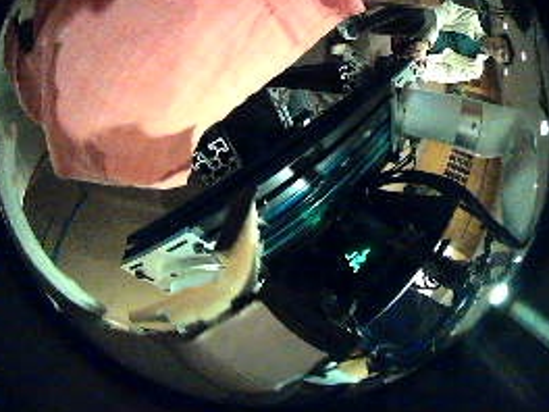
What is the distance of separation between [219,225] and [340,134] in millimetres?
170

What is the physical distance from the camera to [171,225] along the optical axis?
16.5cm

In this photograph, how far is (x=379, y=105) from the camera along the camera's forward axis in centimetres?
18.0

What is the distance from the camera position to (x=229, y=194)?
16.3 centimetres

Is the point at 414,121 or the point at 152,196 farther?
the point at 152,196

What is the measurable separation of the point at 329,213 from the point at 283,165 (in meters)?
0.147

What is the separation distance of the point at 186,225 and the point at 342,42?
3.754 ft

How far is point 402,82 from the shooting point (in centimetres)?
16.7

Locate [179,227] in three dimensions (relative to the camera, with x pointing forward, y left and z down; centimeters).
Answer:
(15.7, 9.4, 3.0)

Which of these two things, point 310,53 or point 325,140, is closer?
point 325,140

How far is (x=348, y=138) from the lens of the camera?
0.181 meters

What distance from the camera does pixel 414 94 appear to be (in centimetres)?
17.3

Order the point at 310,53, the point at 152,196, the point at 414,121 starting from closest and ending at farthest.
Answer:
the point at 414,121 < the point at 310,53 < the point at 152,196

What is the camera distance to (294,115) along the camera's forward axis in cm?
51.1

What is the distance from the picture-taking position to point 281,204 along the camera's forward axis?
0.196m

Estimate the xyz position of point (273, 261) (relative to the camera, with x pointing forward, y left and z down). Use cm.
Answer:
(27.7, 0.1, 9.2)

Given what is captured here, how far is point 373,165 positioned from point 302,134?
0.176 metres

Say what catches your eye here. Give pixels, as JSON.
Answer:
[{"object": "garment", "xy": [167, 48]}]
